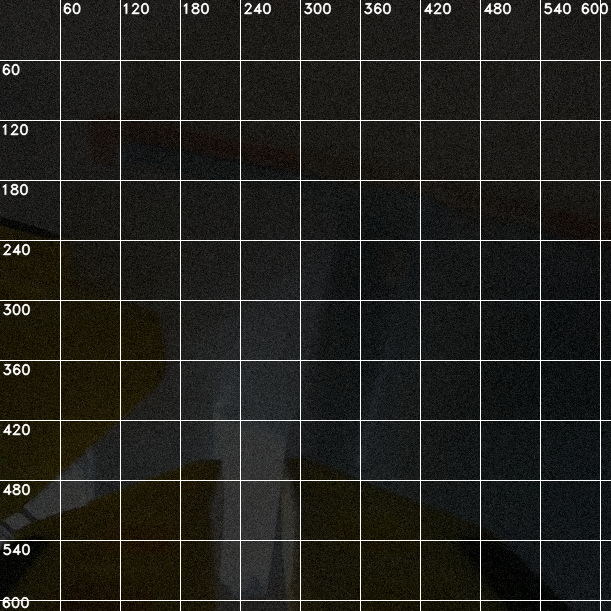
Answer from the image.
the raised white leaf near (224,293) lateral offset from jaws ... 6 millimeters left
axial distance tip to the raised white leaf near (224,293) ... 20 millimeters
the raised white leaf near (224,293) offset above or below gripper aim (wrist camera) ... 30 millimeters up
